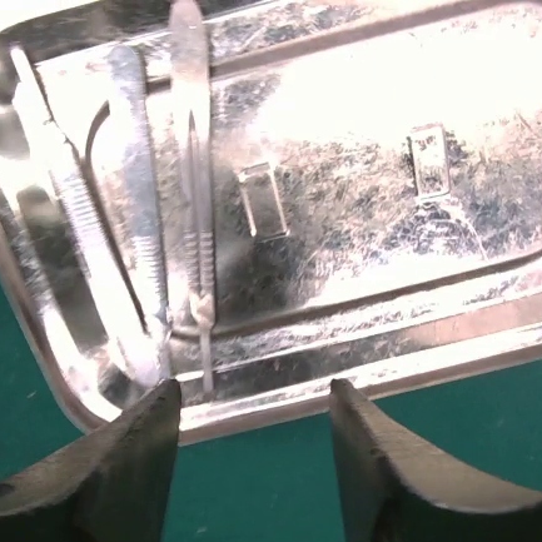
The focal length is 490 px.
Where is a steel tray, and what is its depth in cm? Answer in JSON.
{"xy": [443, 188], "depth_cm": 17.4}
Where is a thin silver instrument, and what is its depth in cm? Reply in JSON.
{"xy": [127, 65], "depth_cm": 15.3}
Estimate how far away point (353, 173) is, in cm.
17.0
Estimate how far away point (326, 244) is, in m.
0.18
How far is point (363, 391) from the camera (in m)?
0.20
